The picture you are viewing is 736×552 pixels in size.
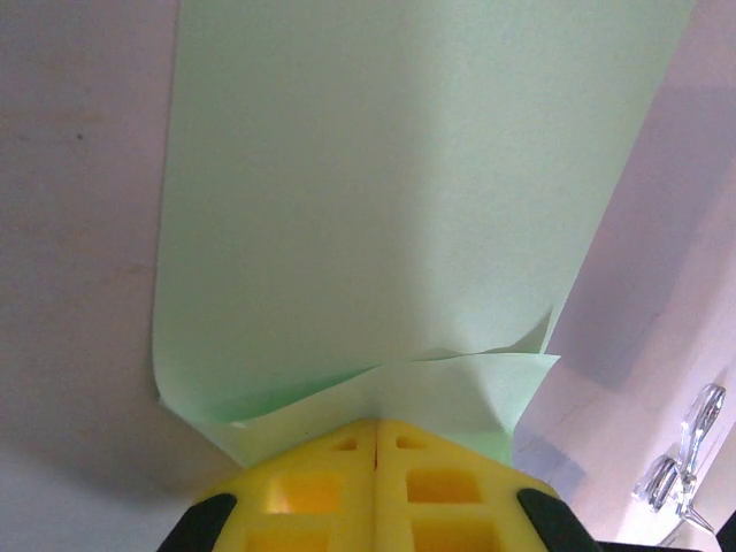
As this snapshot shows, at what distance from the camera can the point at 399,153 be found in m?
0.07

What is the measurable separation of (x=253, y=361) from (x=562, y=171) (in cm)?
7.5

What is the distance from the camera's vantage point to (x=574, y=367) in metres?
0.15

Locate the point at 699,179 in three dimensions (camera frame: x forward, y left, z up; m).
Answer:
(0.152, -0.113, 0.032)

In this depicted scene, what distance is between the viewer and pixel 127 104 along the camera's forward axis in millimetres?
46

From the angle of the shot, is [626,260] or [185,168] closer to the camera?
[185,168]

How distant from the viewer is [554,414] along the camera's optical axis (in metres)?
0.15

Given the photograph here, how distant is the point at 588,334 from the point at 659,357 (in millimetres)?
92

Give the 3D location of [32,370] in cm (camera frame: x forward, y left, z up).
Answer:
(5.0, 3.8, -1.1)

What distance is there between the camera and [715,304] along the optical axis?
0.23 metres

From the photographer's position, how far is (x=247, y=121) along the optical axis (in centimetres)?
5.4

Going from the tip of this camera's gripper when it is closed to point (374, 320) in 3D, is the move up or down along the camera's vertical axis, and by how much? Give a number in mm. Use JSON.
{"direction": "up", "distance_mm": 27}

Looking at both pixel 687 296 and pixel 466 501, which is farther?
pixel 687 296

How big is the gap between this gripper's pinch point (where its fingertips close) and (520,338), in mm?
45

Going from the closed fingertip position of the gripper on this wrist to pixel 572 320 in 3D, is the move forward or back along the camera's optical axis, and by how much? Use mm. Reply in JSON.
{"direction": "forward", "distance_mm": 37}

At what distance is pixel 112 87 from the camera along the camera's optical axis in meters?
0.04

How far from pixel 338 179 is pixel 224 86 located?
20 mm

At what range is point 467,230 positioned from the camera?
0.09 metres

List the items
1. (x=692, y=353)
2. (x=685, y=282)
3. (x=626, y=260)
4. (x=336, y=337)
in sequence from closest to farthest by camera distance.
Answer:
1. (x=336, y=337)
2. (x=626, y=260)
3. (x=685, y=282)
4. (x=692, y=353)

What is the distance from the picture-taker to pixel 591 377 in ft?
0.52

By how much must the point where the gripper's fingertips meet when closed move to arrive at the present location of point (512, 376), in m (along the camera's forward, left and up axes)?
(0.023, -0.036, 0.009)

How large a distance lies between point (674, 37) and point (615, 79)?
25mm

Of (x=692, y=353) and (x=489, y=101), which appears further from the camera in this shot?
(x=692, y=353)

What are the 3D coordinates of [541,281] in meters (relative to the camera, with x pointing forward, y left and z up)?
(0.110, -0.042, -0.001)

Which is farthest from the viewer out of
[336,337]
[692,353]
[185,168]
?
[692,353]

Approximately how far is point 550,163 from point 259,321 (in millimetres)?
68
